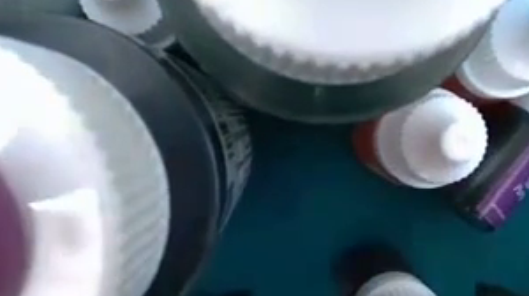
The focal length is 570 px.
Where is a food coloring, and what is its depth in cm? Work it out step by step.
Position in the image: (415, 143)
Opposite edges: (378, 170), (482, 117)
Apparent size = √((482 − 378)² + (170 − 117)²) = 117 px
True size ≈ 1.9 cm
Distance from the camera = focal length × true size ÷ apparent size = 570 × 1.9 ÷ 117 = 9.3 cm
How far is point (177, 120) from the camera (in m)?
0.066
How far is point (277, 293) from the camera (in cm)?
12.7
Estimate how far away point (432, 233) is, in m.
0.125
